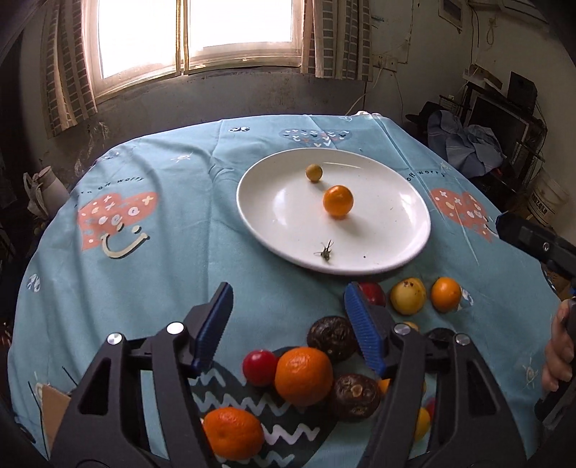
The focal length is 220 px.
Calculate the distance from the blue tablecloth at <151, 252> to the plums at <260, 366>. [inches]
7.1 inches

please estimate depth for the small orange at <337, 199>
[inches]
10.4 inches

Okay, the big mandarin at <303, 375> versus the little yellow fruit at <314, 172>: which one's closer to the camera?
the big mandarin

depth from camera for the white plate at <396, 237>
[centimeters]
25.7 centimeters

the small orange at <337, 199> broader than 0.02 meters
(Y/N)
Y

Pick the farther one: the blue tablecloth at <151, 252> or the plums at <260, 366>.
the blue tablecloth

